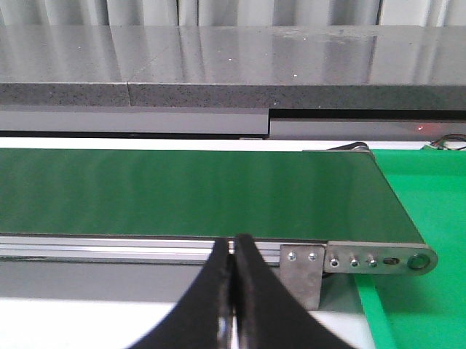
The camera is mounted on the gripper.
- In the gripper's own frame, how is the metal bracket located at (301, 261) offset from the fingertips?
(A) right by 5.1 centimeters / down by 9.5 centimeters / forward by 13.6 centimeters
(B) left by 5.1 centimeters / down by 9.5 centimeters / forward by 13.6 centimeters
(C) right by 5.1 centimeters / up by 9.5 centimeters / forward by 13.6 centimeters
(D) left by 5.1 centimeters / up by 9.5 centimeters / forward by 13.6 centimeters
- A
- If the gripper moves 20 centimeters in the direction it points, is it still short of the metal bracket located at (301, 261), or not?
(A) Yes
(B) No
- B
